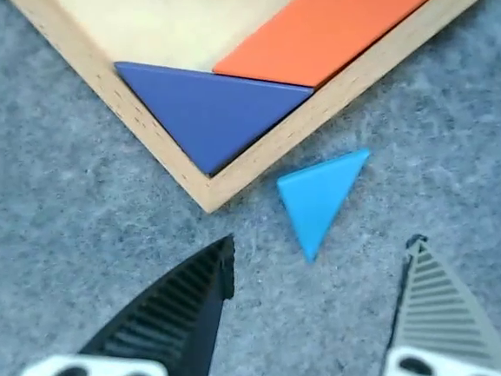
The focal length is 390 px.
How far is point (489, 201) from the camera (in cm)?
14.6
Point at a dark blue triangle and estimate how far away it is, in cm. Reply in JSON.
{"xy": [210, 108], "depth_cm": 13.2}
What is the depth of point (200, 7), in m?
0.131
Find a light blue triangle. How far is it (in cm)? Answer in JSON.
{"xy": [319, 196], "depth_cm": 14.0}
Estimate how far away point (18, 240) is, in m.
0.160
